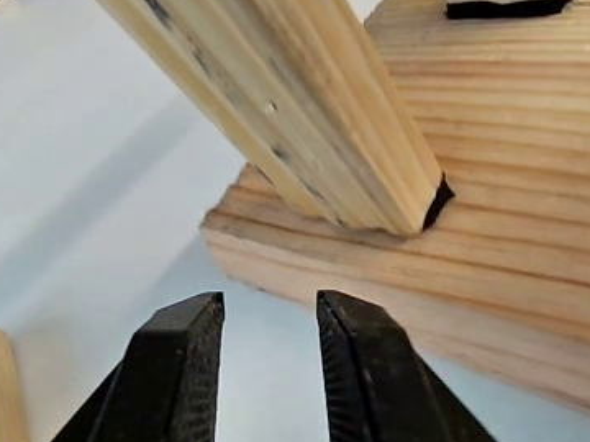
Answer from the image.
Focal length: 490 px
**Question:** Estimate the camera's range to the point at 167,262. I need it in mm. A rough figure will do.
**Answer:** 184

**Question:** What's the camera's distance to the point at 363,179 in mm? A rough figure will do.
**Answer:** 111

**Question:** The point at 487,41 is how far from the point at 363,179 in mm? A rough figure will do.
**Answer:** 89

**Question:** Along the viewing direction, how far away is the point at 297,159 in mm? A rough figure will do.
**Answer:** 115

